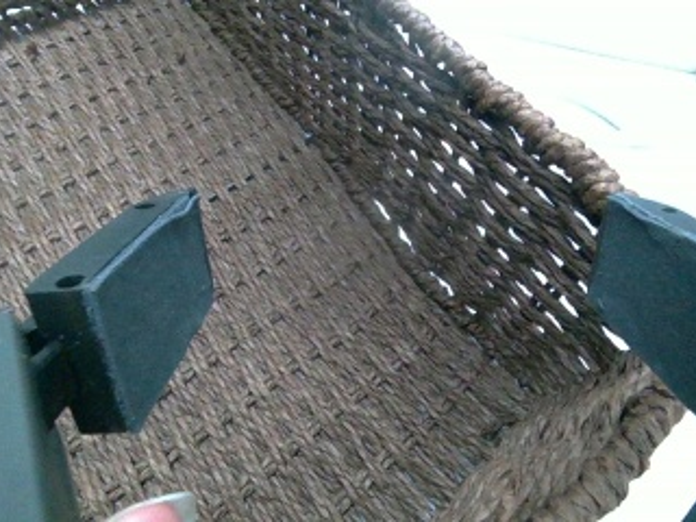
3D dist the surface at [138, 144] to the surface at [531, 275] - 219 mm.
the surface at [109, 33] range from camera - 308 mm.
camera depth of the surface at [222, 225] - 245 mm.
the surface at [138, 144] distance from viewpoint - 267 mm.
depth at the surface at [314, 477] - 190 mm.
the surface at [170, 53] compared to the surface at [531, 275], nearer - The surface at [531, 275].
